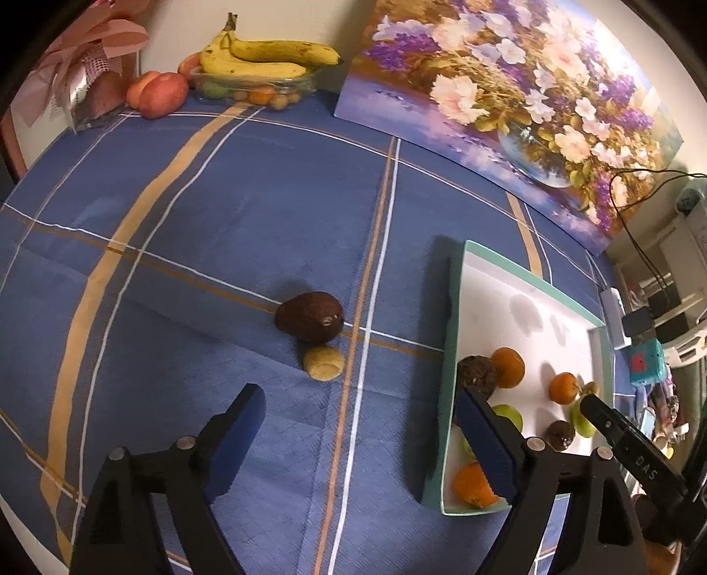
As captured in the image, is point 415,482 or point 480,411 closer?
point 480,411

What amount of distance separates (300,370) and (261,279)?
0.242 feet

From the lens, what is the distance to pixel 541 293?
0.874ft

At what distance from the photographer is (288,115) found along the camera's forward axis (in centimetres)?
28.6

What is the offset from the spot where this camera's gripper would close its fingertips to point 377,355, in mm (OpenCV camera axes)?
(15, -2, 68)

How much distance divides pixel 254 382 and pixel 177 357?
5.8cm

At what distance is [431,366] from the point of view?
20.7cm

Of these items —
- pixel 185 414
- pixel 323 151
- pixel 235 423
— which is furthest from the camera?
pixel 323 151

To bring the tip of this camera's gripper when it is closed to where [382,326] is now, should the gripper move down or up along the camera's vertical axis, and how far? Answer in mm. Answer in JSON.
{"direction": "up", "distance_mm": 23}

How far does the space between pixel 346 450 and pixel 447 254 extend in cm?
20.0

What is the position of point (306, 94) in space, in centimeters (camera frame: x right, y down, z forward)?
(-7.4, -31.8, 30.0)

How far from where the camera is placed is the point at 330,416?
0.172m

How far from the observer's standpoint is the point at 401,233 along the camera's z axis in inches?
9.80

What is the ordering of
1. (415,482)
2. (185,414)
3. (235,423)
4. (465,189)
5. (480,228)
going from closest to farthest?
1. (235,423)
2. (185,414)
3. (415,482)
4. (480,228)
5. (465,189)

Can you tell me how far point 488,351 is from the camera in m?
0.226

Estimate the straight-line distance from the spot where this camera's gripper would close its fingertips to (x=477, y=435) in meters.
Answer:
0.064

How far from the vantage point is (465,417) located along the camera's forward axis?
97 mm

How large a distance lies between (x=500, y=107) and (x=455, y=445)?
41.3cm

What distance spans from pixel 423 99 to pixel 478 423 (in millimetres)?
380

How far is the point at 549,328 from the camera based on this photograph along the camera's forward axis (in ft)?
0.880

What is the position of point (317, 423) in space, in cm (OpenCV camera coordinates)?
(-2.6, 7.4, 16.7)

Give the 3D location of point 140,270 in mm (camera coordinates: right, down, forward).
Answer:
(-174, -32, 165)

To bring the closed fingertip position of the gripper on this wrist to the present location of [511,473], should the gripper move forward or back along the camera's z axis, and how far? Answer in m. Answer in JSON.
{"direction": "back", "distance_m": 0.071}

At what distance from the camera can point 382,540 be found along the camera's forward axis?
0.470 ft

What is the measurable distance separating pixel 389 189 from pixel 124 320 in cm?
27.5

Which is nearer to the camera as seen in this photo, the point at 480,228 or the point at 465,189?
the point at 480,228

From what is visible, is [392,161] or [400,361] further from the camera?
[392,161]
